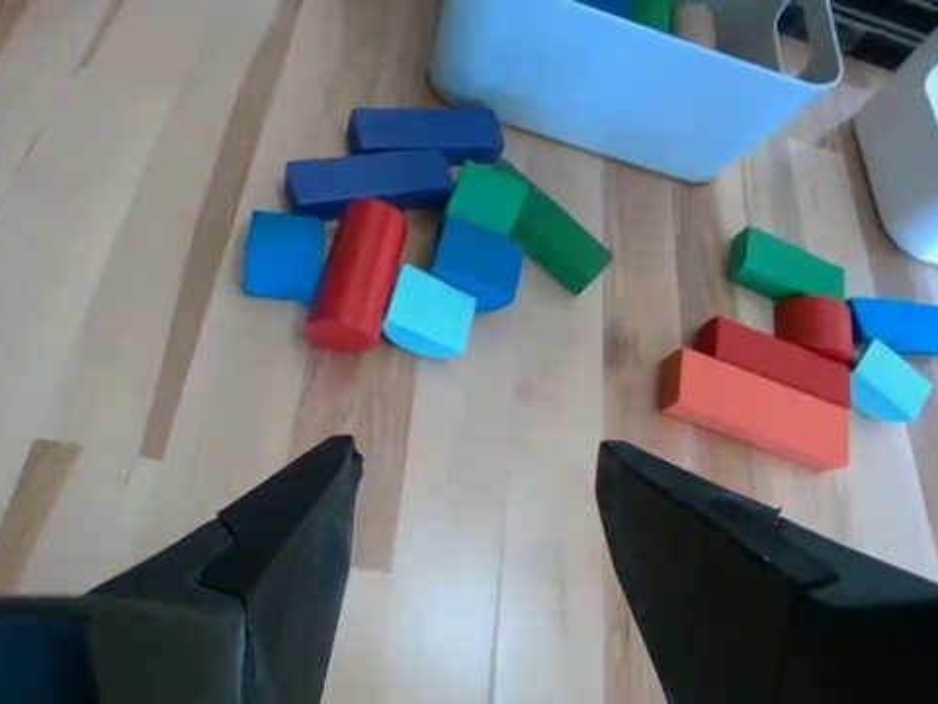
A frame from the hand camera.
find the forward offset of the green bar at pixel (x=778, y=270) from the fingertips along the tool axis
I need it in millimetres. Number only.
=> 240
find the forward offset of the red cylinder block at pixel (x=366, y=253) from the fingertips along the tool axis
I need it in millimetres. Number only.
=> 164
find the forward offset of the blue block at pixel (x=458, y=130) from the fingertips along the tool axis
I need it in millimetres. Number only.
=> 243
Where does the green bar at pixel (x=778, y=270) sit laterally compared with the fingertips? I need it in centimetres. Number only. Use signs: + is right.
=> 18.3
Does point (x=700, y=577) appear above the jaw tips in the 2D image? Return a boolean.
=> False
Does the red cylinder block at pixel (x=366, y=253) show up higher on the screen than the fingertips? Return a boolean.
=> True
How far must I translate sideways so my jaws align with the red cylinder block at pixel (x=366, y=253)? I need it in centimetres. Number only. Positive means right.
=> -3.3
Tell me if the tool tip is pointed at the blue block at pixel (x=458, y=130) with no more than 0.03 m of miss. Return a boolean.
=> False
